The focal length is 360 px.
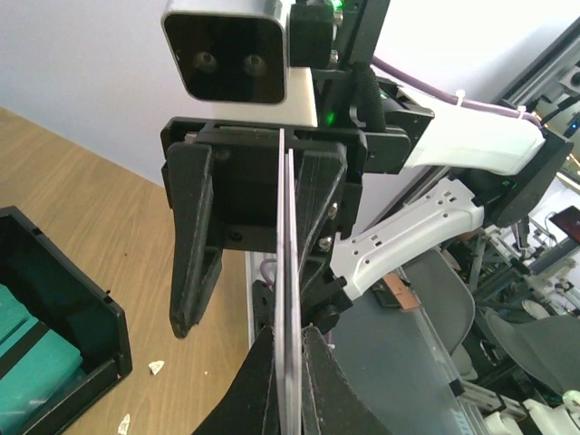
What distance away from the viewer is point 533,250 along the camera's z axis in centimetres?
322.9

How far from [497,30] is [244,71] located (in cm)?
65.1

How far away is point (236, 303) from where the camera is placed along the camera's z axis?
0.531 metres

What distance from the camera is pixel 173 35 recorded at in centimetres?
12.1

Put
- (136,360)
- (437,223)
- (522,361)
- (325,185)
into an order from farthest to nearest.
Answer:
(522,361)
(437,223)
(136,360)
(325,185)

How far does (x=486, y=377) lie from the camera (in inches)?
61.93

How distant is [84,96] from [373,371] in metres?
0.670

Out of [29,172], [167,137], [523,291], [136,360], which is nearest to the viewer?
[167,137]

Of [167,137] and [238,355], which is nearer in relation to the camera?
[167,137]

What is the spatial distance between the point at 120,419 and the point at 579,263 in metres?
3.569

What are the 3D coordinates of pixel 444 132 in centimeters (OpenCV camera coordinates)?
(14.1, -8.0, 31.9)

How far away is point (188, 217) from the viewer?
138mm

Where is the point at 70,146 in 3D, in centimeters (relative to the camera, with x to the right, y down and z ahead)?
(-34.0, -11.7, 54.8)

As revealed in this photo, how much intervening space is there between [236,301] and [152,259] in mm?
135

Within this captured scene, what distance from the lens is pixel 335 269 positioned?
443mm

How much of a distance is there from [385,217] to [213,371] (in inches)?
20.55

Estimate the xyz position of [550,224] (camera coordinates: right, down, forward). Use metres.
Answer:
(2.380, 0.027, 3.196)

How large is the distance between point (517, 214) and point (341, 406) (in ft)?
1.481

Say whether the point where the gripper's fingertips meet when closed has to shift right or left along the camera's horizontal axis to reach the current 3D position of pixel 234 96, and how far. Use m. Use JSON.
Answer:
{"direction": "left", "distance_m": 0.023}

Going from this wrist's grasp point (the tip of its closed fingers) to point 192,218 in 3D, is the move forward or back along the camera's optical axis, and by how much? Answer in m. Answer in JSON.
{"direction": "forward", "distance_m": 0.043}

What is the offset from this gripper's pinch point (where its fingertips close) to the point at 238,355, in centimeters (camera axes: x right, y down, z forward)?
(-6.6, 14.1, 36.7)

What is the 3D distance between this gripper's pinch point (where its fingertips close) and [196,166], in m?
0.089

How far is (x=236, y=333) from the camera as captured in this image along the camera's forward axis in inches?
19.25

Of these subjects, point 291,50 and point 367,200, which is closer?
point 291,50

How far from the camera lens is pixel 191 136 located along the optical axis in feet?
0.565

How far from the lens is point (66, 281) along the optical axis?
31.1 cm

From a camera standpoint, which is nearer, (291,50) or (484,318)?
(291,50)
